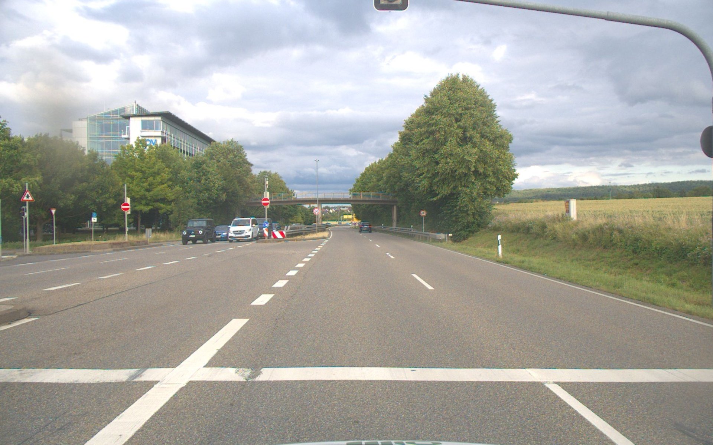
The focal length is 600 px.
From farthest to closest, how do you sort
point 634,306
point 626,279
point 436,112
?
1. point 436,112
2. point 626,279
3. point 634,306

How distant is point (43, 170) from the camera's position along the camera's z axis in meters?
61.1

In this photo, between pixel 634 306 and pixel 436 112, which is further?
pixel 436 112

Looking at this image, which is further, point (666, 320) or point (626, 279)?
point (626, 279)

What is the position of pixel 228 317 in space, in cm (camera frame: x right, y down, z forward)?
(-212, 148, 949)

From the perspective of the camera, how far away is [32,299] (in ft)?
39.7

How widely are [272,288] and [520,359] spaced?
7778mm

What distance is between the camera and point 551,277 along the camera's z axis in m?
16.9

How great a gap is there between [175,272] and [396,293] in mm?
8571

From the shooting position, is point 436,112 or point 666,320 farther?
point 436,112

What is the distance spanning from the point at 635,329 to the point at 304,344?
488cm

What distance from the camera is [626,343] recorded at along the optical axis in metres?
7.64

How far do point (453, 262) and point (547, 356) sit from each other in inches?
634

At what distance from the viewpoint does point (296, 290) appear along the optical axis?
1328 centimetres

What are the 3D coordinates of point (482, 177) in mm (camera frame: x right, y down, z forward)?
(9796, -3205, 48773)

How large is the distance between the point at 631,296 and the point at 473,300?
3701mm

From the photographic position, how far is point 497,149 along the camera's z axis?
163 ft

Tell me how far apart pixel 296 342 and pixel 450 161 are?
40558 millimetres

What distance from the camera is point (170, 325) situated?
8.92 meters

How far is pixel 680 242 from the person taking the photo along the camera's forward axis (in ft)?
62.0

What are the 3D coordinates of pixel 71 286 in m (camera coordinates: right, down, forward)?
(-7.19, 1.59, 14.84)

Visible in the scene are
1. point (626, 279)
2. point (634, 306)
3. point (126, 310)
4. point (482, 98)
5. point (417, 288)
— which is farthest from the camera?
point (482, 98)

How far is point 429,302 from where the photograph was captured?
11562 millimetres
